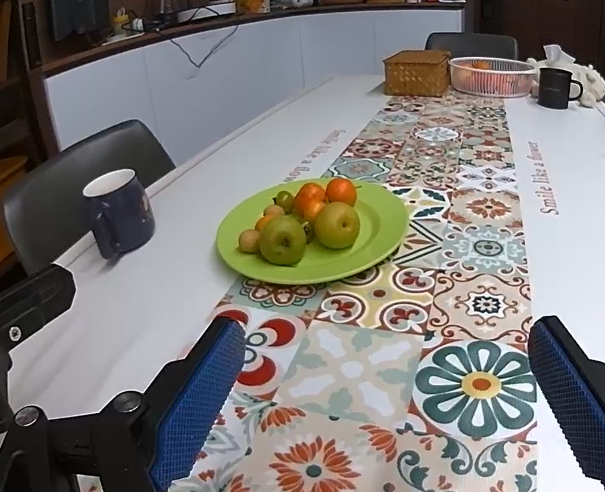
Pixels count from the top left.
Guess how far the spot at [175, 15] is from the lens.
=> 57.3in
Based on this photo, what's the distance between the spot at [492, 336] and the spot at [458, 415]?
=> 3.3in
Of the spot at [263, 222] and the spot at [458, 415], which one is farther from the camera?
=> the spot at [263, 222]
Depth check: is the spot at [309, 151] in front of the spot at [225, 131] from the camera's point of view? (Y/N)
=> Y
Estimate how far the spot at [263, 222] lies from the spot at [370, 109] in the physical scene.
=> 22.4in
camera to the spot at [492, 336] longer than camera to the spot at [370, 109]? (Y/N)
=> N
